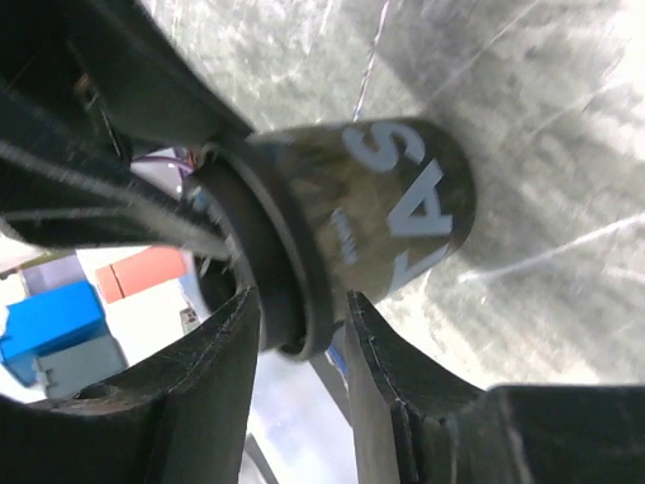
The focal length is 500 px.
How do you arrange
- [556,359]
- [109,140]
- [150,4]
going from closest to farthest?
1. [556,359]
2. [109,140]
3. [150,4]

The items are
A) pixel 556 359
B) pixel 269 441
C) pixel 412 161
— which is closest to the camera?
pixel 412 161

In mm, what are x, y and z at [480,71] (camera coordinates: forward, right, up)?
(185, 59, 64)

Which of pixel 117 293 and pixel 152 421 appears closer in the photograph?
pixel 152 421

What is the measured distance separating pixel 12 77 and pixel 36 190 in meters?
0.04

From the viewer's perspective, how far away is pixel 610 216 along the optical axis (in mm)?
162

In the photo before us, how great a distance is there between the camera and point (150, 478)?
0.06 metres

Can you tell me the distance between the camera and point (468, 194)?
8.06 inches

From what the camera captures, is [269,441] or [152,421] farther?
[269,441]

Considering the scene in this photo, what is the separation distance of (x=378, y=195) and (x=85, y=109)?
0.423ft

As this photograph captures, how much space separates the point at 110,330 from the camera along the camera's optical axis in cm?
250.3

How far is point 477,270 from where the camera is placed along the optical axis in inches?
8.89

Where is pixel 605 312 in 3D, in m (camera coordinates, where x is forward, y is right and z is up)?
(0.177, 0.101, -0.025)

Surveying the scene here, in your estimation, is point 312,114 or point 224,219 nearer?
point 224,219

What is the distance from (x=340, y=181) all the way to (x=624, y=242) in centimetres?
9.4

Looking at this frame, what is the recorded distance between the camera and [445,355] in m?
0.27

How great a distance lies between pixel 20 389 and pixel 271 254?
2.83 m

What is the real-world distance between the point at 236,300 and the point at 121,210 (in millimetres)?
62

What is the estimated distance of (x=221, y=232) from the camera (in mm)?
174

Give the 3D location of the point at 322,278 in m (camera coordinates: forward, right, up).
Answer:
(0.155, 0.000, -0.011)

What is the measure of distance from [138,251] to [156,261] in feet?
0.12

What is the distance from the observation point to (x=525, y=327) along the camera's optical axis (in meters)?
0.21

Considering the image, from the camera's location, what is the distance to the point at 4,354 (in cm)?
224.8
